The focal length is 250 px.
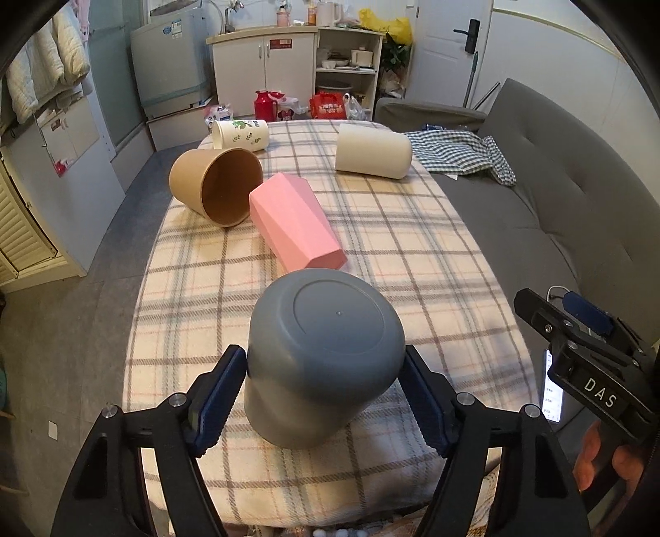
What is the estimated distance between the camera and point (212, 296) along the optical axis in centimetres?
22.2

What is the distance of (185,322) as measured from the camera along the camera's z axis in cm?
20.5

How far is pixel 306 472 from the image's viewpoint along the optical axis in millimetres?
142

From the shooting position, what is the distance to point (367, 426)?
0.17 metres

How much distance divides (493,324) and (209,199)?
1.180ft

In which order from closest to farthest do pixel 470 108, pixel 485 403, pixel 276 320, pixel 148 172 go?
pixel 276 320 → pixel 485 403 → pixel 470 108 → pixel 148 172

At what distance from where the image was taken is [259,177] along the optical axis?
0.889 feet

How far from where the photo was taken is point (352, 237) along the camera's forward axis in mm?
270

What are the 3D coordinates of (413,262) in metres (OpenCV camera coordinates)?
(0.098, -0.021, 0.254)

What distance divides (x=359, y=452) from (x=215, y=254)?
0.746ft

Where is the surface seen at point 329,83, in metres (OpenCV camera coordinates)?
(0.073, -1.523, 1.506)

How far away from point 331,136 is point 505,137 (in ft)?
2.94

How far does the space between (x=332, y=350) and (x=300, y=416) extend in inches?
1.46

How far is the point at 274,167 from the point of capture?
34.7cm

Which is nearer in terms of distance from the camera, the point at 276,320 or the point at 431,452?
the point at 276,320

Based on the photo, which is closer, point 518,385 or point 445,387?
point 445,387

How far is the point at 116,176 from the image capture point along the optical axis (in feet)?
3.39

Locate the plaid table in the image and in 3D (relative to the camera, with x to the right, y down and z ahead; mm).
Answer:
(412, 256), at (99, -28, 259)
